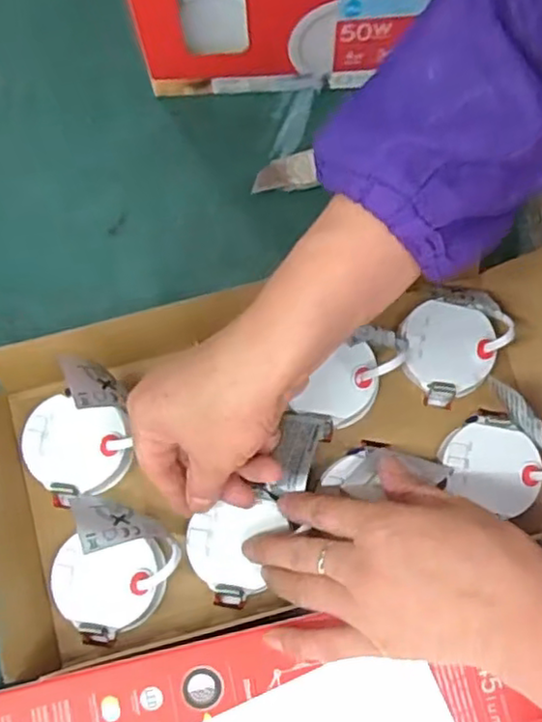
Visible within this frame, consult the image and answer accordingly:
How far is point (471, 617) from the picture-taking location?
267 millimetres

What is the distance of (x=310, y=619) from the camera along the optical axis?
323 mm

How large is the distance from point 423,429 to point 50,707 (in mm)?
257

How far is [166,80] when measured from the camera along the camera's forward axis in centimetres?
48.9

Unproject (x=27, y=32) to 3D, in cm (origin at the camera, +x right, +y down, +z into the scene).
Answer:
(-17.9, -24.0, 54.1)

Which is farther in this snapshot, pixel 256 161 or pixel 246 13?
pixel 256 161

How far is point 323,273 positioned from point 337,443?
153mm

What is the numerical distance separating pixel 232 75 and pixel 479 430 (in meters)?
0.296

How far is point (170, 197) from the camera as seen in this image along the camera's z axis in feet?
1.588

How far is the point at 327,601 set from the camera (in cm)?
30.8

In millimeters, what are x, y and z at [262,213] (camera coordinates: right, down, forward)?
(-5, -99, 474)

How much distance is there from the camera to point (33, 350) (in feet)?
1.274

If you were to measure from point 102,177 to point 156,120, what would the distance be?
0.056 meters

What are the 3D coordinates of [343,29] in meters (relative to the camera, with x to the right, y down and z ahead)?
(0.047, -0.207, 0.449)

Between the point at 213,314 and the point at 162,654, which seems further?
the point at 213,314

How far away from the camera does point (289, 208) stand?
0.473 meters

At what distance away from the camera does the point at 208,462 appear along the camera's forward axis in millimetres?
318

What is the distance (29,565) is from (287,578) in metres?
0.156

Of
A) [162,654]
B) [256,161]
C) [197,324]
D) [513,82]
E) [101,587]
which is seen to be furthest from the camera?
[256,161]

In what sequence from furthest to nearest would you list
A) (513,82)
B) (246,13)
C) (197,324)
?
(246,13)
(197,324)
(513,82)

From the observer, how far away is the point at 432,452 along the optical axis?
0.398 meters

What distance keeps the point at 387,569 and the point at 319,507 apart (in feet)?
0.185

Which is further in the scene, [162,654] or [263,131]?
[263,131]
